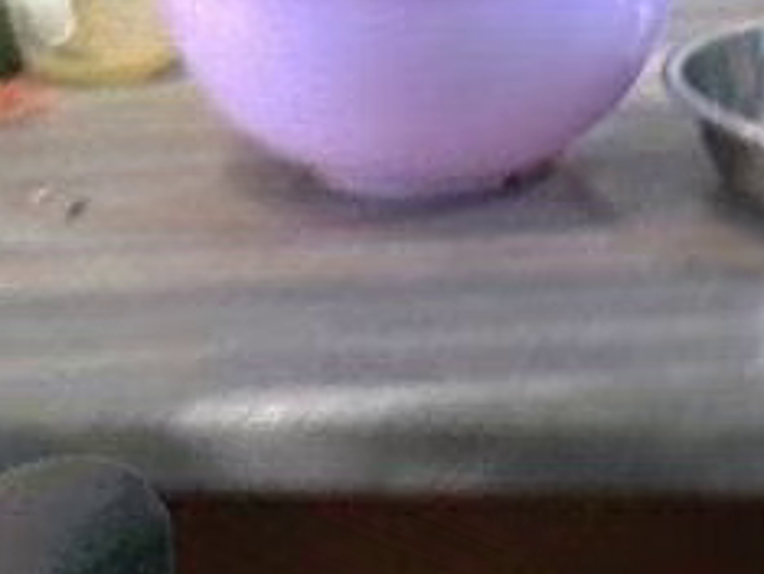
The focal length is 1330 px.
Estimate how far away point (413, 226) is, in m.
0.328
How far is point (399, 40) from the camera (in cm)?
28.8
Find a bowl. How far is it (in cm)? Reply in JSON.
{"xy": [416, 24], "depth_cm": 28.5}
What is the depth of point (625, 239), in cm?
31.9
